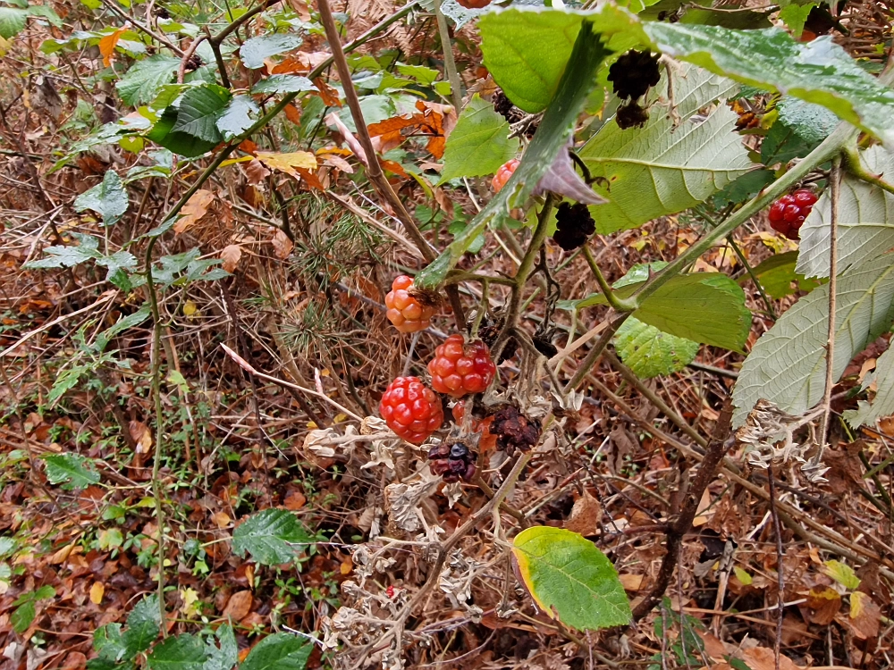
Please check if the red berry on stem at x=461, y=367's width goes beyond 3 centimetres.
no
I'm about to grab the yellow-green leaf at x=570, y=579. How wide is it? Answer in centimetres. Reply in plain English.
Probably around 2.4 centimetres.
